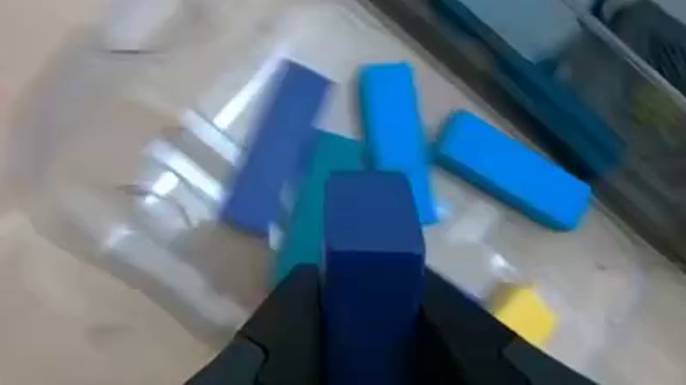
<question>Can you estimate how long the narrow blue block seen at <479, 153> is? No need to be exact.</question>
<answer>78 mm.</answer>
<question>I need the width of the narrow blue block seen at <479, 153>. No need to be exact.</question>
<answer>27 mm.</answer>
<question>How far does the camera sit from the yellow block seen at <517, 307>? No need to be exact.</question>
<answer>250 mm.</answer>
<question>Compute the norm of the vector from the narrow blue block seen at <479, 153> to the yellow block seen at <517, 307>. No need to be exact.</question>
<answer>72 mm.</answer>
